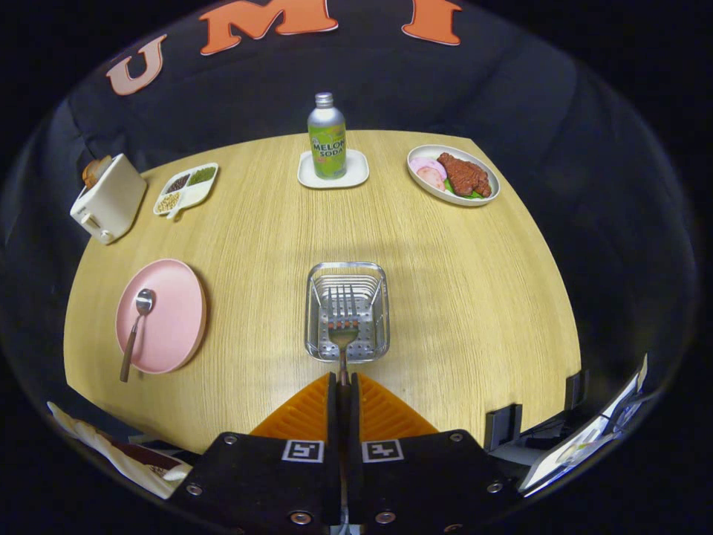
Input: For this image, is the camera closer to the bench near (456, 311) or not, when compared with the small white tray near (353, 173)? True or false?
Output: true
